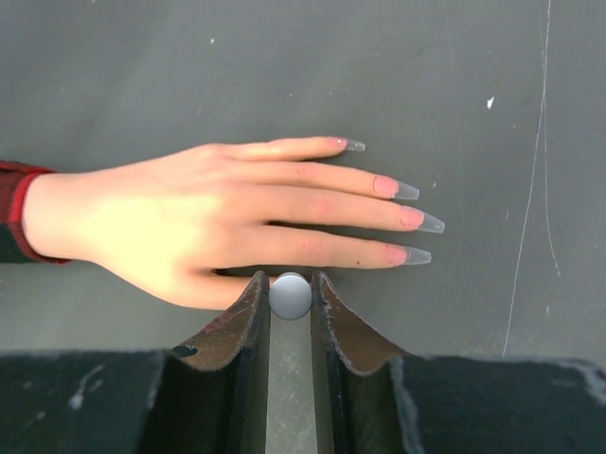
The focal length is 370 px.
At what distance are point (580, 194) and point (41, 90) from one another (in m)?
0.335

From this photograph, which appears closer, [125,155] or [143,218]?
[143,218]

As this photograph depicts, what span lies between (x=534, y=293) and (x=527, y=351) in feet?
0.087

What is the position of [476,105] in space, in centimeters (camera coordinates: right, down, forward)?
(9.0, -6.5, 19.1)

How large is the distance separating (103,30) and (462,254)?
273 millimetres

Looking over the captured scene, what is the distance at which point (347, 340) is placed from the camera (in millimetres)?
82

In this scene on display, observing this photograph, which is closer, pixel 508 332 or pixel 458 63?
pixel 508 332

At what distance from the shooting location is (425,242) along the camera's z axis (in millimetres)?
185

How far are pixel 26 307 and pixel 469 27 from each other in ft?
1.009

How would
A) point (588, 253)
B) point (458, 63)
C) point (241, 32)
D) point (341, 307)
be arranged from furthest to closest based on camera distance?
point (241, 32)
point (458, 63)
point (588, 253)
point (341, 307)

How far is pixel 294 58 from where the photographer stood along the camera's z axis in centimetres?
21.8

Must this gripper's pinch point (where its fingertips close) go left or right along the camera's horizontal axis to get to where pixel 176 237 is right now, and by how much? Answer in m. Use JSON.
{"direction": "left", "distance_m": 0.056}

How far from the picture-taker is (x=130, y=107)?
0.779 ft

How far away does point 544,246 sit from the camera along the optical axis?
173mm

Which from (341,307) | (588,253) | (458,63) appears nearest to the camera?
(341,307)

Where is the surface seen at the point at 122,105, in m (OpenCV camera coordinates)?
(-0.117, -0.081, 0.239)

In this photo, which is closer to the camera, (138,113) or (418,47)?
(418,47)

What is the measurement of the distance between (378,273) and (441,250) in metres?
0.033

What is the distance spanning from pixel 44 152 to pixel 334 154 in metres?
0.196

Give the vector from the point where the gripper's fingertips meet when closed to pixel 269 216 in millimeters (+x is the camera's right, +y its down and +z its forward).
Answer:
(-12, -27, 29)

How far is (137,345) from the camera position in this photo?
208 millimetres

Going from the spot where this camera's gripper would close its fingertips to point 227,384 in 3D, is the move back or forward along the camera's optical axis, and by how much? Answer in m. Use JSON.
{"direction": "back", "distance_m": 0.104}

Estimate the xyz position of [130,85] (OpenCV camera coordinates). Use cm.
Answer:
(-11.3, -9.5, 24.1)

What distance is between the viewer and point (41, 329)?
8.77 inches

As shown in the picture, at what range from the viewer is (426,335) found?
17.7cm

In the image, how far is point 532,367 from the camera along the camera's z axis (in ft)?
0.111

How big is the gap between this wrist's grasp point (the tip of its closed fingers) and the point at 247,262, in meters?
0.037
